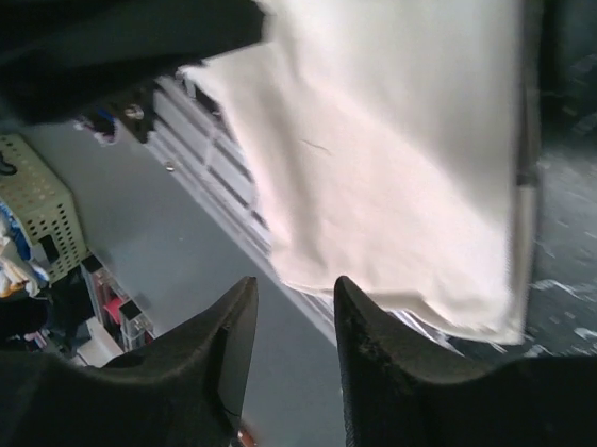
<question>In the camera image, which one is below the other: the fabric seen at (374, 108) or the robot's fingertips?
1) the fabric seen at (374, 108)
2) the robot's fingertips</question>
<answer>2</answer>
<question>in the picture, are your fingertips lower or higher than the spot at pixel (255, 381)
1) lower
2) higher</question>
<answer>2</answer>
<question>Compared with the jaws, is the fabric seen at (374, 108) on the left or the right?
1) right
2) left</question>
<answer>1</answer>
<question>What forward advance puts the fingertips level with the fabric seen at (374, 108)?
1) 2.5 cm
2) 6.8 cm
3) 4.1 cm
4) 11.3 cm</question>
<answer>2</answer>
